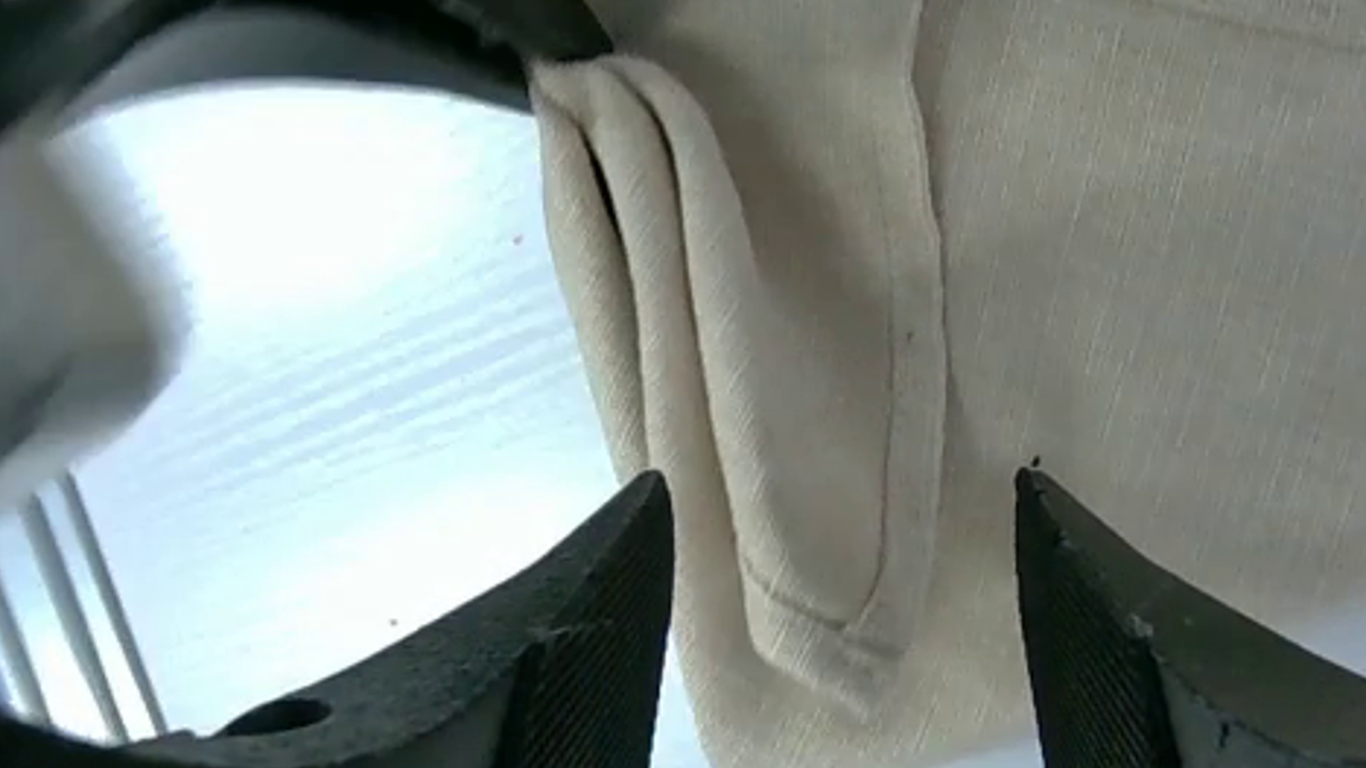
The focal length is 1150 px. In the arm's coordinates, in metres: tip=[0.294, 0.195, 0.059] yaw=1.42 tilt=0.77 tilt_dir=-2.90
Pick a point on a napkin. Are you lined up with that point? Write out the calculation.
Napkin: at (1239, 89)
Spot straight below the gripper: (940, 432)
Gap right in the picture ≈ 0.046 m
Gap up in the picture ≈ 0.056 m
Picture right, in the arm's axes = (cos(yaw), sin(yaw)) = (cos(1.42), sin(1.42)) = (0.150, 0.989)
Picture up, in the arm's axes = (-sin(yaw), cos(yaw)) = (-0.989, 0.150)
Move = gap right · picture right + gap up · picture up = 0.046 · (0.150, 0.989) + 0.056 · (-0.989, 0.150) = (-0.048, 0.054) m
New position = tip + move = (0.294, 0.195) + (-0.048, 0.054) = (0.246, 0.249) m
Distance to move = √((-0.048)² + 0.054²) = 0.072 m
Lined up (within 0.02 m)? 0.072 ≥ 0.02, so no
